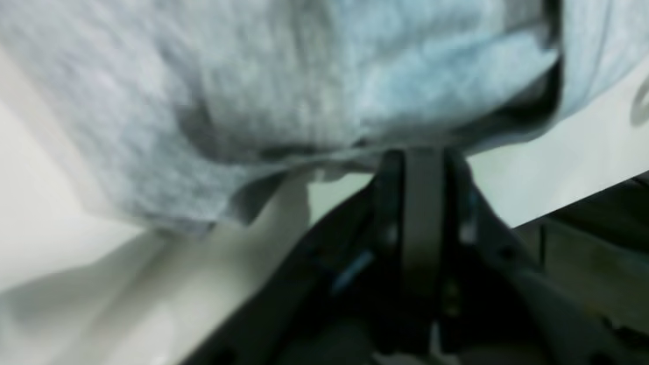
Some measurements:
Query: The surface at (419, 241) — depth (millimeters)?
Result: 92 millimeters
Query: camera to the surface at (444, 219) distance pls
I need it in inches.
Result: 3.7 inches
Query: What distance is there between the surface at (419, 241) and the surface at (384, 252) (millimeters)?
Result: 7 millimeters
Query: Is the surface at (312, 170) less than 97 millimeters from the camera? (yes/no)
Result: No
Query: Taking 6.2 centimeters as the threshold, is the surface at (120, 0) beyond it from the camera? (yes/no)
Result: Yes
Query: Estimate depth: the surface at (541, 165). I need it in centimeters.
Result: 21.6 centimeters
